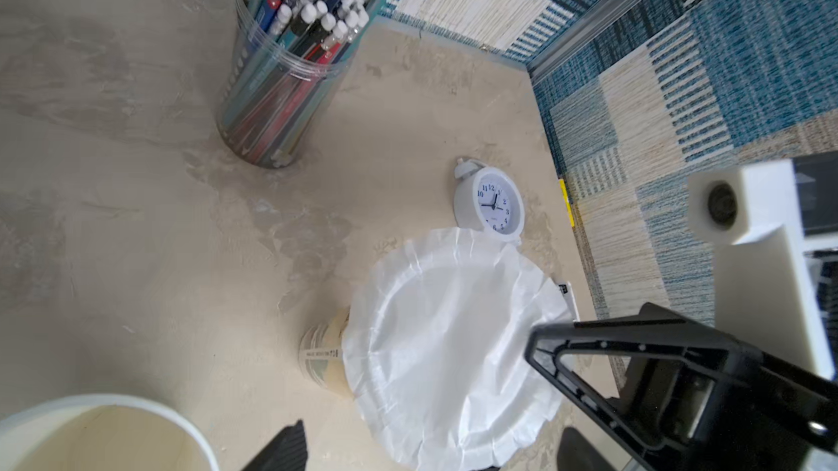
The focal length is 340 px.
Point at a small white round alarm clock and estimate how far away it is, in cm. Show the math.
Pixel: (493, 204)
Edges: (454, 189), (524, 211)
Apparent span = √((524 − 454)² + (211 − 189)²) = 73 px
Real span ≈ 11.3 cm
Distance = focal length × real span / apparent span = 340 × 11.3 / 73 = 52.6 cm
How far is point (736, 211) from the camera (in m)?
0.15
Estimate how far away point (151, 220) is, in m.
0.28
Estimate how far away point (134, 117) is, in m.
0.29
